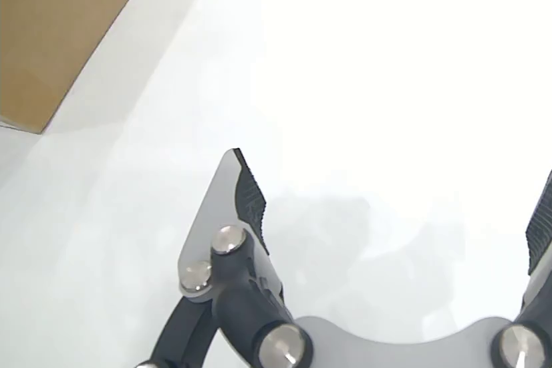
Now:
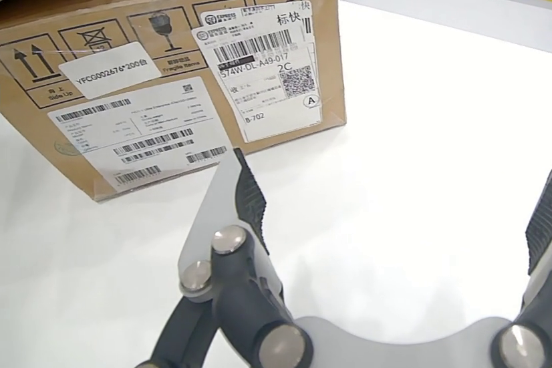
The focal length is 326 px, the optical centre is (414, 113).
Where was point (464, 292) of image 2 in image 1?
[419, 200]
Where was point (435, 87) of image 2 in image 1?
out of view
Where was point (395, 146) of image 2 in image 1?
[331, 44]
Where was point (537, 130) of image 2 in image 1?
[500, 12]
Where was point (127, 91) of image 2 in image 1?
out of view
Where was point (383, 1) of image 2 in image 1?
out of view
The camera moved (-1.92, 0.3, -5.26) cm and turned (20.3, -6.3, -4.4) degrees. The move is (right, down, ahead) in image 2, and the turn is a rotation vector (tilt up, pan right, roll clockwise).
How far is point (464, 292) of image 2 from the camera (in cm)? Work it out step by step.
Same point in image 1: (419, 200)
Lens distortion: small
Without the rotation = (419, 200) rotated by (-20.3, 6.3, 4.4) degrees = (447, 346)
Disparity in y = 346 − 292 = 54 px
Pixels from centre = 346 − 113 = 233 px
Depth = (focal length × move down − pixels from centre × move ahead) ÷ disparity = (326 × 0.3 − 233 × (-5.26)) ÷ 54 = (97.8 − (-1225.58)) ÷ 54 = 1323.38 ÷ 54 = 24.5 cm
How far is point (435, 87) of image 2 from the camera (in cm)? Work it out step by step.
Same point in image 1: out of view, so can't triangulate
Depth by eye ≈ 41.3 cm
